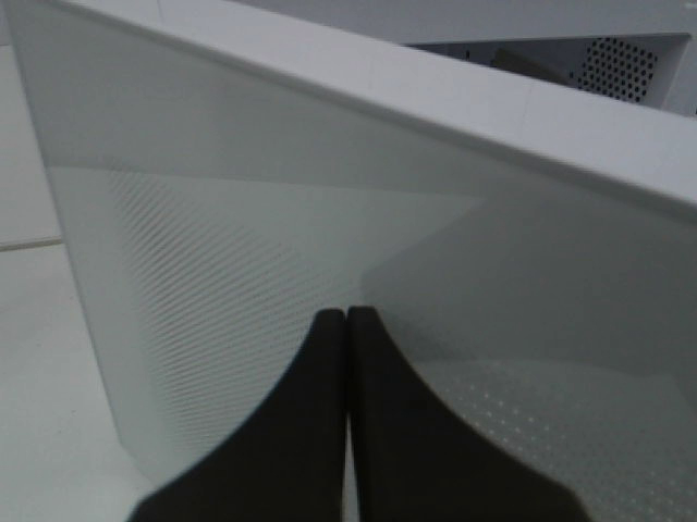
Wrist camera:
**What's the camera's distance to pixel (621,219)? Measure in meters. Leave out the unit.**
0.08

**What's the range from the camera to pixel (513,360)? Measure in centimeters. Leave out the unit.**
11

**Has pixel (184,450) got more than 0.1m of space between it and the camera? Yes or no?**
Yes.

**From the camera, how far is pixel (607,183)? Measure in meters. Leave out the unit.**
0.08

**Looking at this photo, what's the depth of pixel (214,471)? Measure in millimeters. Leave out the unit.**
64

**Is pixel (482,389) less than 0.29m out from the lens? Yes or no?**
Yes.

